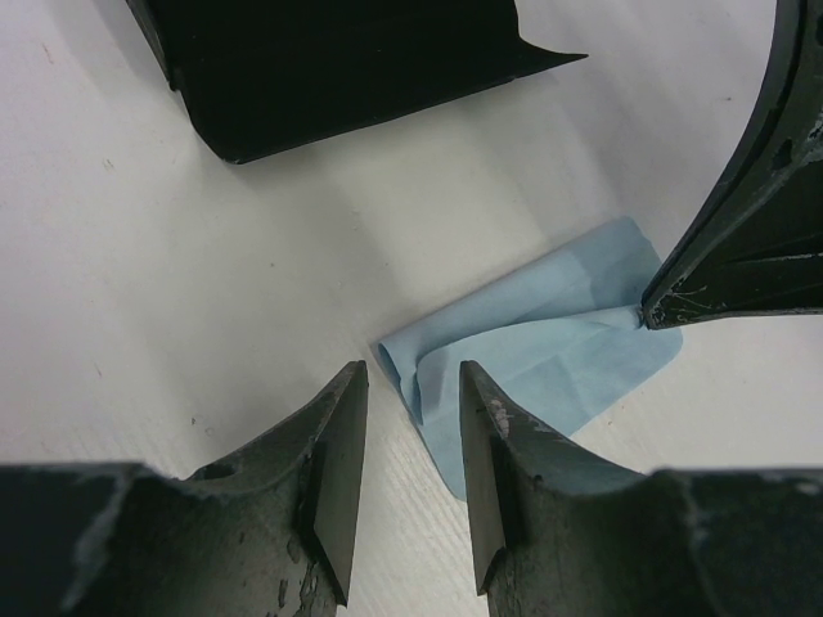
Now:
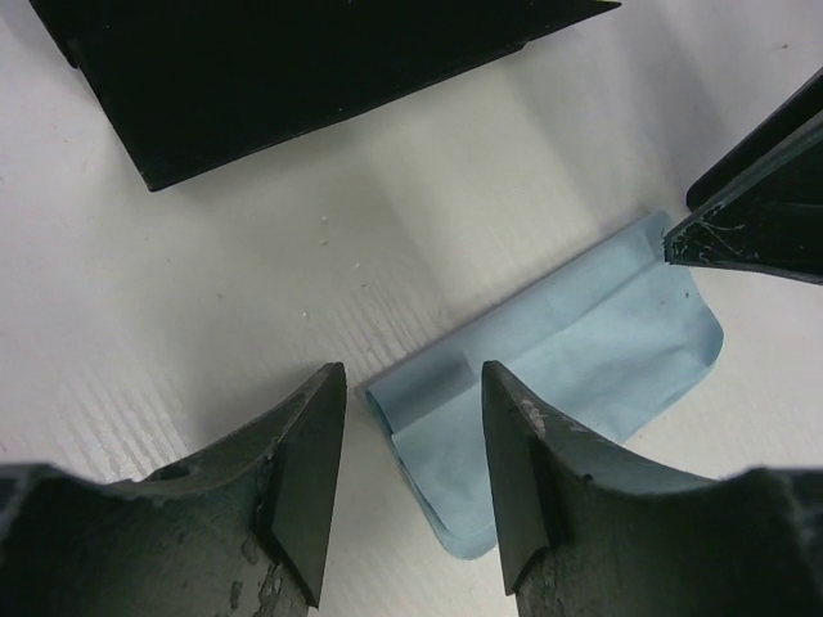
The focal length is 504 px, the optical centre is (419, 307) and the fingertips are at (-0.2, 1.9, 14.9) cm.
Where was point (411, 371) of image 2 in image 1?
[419, 330]
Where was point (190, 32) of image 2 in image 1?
[260, 66]
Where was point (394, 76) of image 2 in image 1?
[415, 94]
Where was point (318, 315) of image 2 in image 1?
[349, 285]
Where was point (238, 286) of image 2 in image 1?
[286, 259]
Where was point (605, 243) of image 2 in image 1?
[576, 241]
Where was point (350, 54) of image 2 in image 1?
[380, 82]
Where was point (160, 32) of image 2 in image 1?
[238, 66]
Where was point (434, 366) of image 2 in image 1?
[437, 328]
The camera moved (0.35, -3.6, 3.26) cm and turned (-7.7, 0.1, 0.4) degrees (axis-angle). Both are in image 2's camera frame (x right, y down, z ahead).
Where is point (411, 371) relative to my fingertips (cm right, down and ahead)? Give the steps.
Match in image 1: (419, 330)
Lens distortion: small
Without the rotation = (419, 330) rotated by (7.7, -0.1, -0.4) degrees = (418, 262)
Shift in y = 262 − 371 = -109 px
Pixels from centre = 262 − 307 = -45 px
Depth = (focal length × move down − pixels from centre × move ahead) / shift = (504 × (-3.6) − (-45) × 3.26) / (-109) = (-1814.4 − (-146.7)) / (-109) = -1667.7 / (-109) = 15.3 cm
Right of the camera = (x − centre x) × depth / focal length = (411 − 419) × 15.3 / 504 = -0.2 cm
Down from the camera = (y − centre y) × depth / focal length = (371 − 307) × 15.3 / 504 = 1.9 cm
From the fingertips = (right, down, depth) − fingertips = (-0.2, 1.9, 15.3) − (-0.2, 1.9, 14.9) = (0.0, 0.0, 0.4) cm
Is that point where the fingertips would close? yes
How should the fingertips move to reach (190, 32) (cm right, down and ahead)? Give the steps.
Match in image 1: (260, 66)
Lens distortion: small
Without the rotation = (260, 66) rotated by (7.7, -0.1, -0.4) degrees = (244, -22)
Shift in x = 244 − 190 = 54 px
Pixels from centre = 244 − 419 = -175 px
Depth = (focal length × move right − pixels from centre × move ahead) / shift = (504 × 0.35 − (-175) × 3.26) / 54 = (176.4 − (-570.5)) / 54 = 746.9 / 54 = 13.8 cm
Right of the camera = (x − centre x) × depth / focal length = (190 − 419) × 13.8 / 504 = -6.3 cm
Down from the camera = (y − centre y) × depth / focal length = (32 − 307) × 13.8 / 504 = -7.5 cm
From the fingertips = (right, down, depth) − fingertips = (-6.3, -7.5, 13.8) − (-0.2, 1.9, 14.9) = (-6.1, -9.4, -1.1) cm
Is that point where the fingertips would close? no
